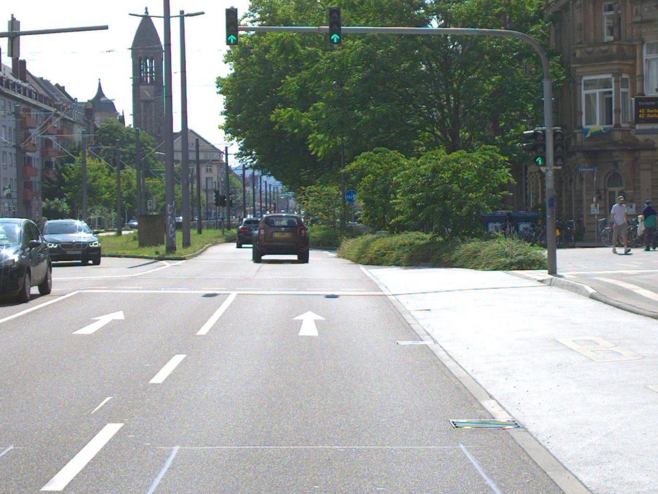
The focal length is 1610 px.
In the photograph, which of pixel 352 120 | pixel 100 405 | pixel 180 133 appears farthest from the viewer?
pixel 352 120

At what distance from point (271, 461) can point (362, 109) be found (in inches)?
2531

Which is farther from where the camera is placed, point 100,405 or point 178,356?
point 178,356

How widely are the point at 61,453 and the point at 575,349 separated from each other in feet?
28.0

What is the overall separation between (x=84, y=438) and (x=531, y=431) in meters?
3.18

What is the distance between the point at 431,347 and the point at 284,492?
10.1 m

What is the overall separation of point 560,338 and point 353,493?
420 inches

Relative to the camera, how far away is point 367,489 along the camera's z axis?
918 centimetres

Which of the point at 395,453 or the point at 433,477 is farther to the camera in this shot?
the point at 395,453

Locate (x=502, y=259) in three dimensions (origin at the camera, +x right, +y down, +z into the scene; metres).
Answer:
(4.31, 0.31, 40.03)

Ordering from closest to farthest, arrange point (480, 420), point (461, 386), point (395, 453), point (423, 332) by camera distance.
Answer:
1. point (395, 453)
2. point (480, 420)
3. point (461, 386)
4. point (423, 332)

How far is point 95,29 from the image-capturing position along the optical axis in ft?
115

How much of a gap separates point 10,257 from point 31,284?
59 centimetres

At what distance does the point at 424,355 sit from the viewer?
18235mm

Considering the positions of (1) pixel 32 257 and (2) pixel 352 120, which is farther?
(2) pixel 352 120

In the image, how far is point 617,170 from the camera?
74.1 m

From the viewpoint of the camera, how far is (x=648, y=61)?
72.6m

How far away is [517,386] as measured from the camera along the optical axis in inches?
577

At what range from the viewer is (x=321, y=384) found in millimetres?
15029

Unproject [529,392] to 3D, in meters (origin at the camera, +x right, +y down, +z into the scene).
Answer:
(1.76, 1.26, 14.11)

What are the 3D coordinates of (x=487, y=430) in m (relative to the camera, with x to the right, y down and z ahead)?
(1.16, 1.34, 11.82)

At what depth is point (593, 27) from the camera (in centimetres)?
7342

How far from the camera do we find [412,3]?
7504 centimetres
